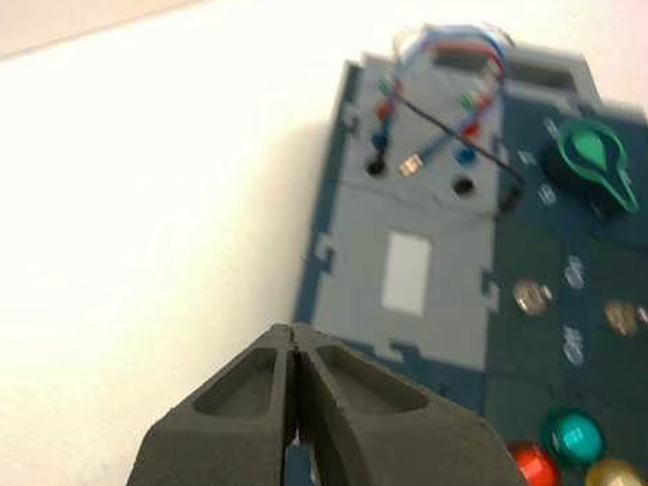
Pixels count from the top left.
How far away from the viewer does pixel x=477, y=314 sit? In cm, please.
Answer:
About 35 centimeters.
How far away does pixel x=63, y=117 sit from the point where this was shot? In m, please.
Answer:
About 0.47 meters.
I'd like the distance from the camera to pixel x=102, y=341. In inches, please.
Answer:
About 16 inches.
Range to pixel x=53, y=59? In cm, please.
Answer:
About 49 centimeters.
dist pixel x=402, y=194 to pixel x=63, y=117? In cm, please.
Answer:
About 29 centimeters.
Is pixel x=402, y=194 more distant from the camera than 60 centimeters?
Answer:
No.
